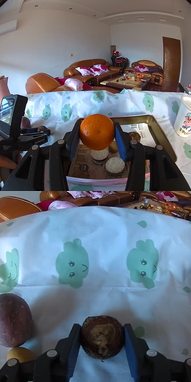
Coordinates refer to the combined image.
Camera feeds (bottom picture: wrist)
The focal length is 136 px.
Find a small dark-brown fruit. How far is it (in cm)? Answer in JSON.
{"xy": [102, 336], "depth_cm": 10.0}
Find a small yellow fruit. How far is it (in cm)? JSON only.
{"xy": [18, 354], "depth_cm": 8.8}
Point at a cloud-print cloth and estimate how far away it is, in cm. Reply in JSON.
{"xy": [105, 262], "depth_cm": 17.1}
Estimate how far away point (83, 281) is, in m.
0.17
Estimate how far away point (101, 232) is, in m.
0.17
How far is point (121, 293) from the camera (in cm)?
15.5
